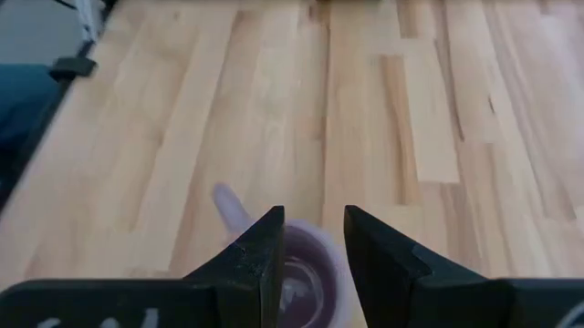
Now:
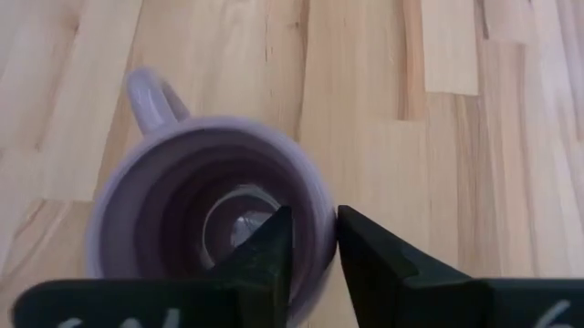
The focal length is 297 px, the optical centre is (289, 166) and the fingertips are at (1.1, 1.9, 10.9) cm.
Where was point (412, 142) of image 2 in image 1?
[411, 222]
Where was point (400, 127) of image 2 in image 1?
[400, 210]
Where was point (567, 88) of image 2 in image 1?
[531, 177]
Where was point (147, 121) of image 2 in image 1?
[232, 220]
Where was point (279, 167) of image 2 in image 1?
[310, 246]
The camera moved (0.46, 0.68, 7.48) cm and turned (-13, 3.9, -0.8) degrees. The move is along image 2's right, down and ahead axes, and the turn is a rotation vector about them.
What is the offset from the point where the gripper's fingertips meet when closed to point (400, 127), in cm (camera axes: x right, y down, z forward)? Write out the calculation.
Same point in image 1: (400, 210)
Lens distortion: small
Corrected for the turn = (400, 210) rotated by (13, -3.9, 0.8) degrees = (377, 143)
Disparity in x = 377 - 400 = -23 px
Pixels from centre = 377 - 289 = 88 px
Depth = (focal length * move right - pixels from centre * move ahead) / disparity = (297 * 0.46 - 88 * 7.48) / (-23) = (136.62 - 658.24) / (-23) = -521.62 / (-23) = 22.7 cm
Right of the camera = (x - centre x) * depth / focal length = (400 - 289) * 22.7 / 297 = 8.5 cm
Down from the camera = (y - centre y) * depth / focal length = (127 - 166) * 22.7 / 297 = -3.0 cm
From the fingertips = (right, down, depth) - fingertips = (8.5, -3.0, 22.7) - (1.1, 1.9, 10.9) = (7.4, -4.9, 11.8) cm
Between the fingers? no
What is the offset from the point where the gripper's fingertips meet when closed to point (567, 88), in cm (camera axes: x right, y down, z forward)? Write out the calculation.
Same point in image 1: (531, 177)
Lens distortion: small
Corrected for the turn = (531, 177) rotated by (13, -3.9, 0.8) degrees = (503, 113)
Disparity in x = 503 - 567 = -64 px
Pixels from centre = 503 - 289 = 214 px
Depth = (focal length * move right - pixels from centre * move ahead) / disparity = (297 * 0.46 - 214 * 7.48) / (-64) = (136.62 - 1600.72) / (-64) = -1464.1 / (-64) = 22.9 cm
Right of the camera ≈ 21.7 cm
Down from the camera ≈ -6.1 cm
From the fingertips = (right, down, depth) - fingertips = (21.7, -6.1, 22.9) - (1.1, 1.9, 10.9) = (20.6, -8.0, 12.0) cm
Between the fingers? no
